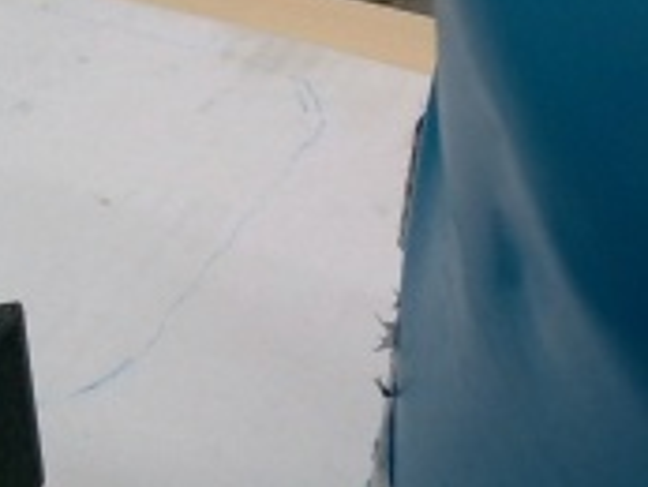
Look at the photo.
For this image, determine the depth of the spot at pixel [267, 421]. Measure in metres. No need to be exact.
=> 0.20
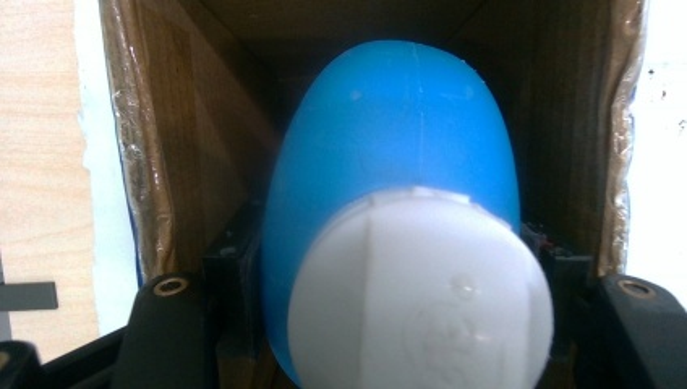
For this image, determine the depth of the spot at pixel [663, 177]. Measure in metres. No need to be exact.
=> 0.24
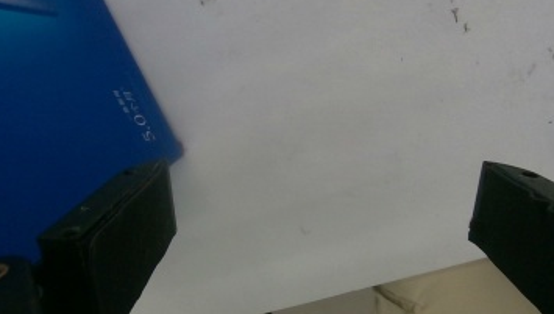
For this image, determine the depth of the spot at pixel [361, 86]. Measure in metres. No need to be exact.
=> 0.21
